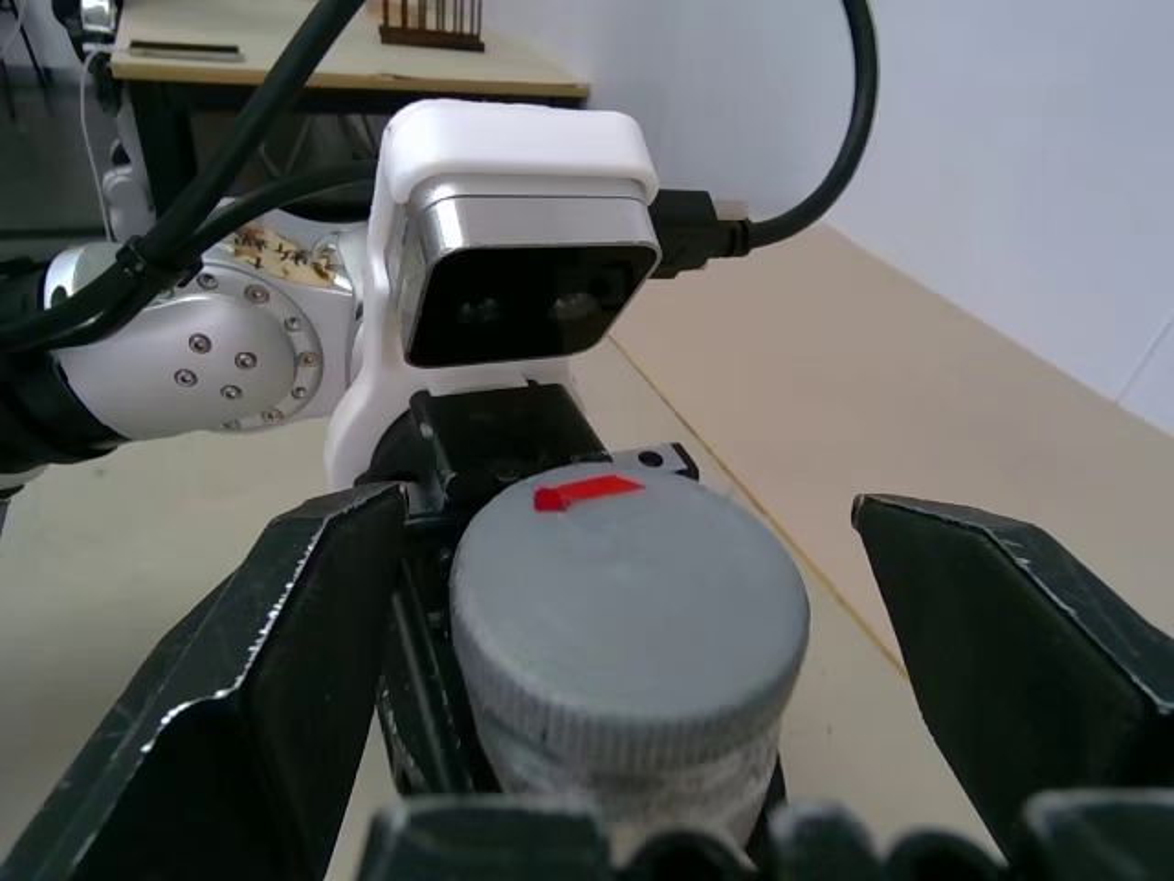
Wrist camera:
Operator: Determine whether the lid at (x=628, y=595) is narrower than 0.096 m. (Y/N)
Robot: Y
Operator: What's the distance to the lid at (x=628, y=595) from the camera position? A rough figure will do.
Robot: 9 cm
